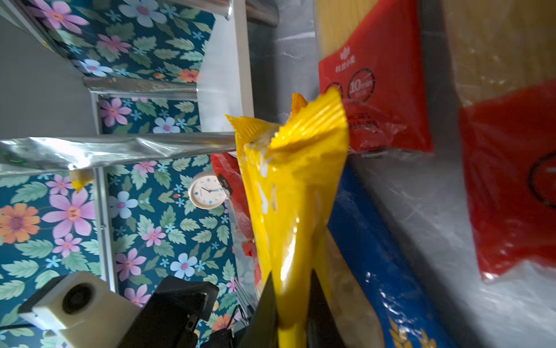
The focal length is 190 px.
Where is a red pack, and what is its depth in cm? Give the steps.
Location: (506, 126)
Opposite edges: (507, 94), (507, 270)
Size in pixels = 270 - 94 = 176 px
True size ≈ 7.1 cm
Distance = focal length · true size / size in pixels = 190 · 7.1 / 176 = 7.7 cm
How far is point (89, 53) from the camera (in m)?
0.536
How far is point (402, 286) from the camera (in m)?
0.127
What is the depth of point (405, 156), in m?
0.140
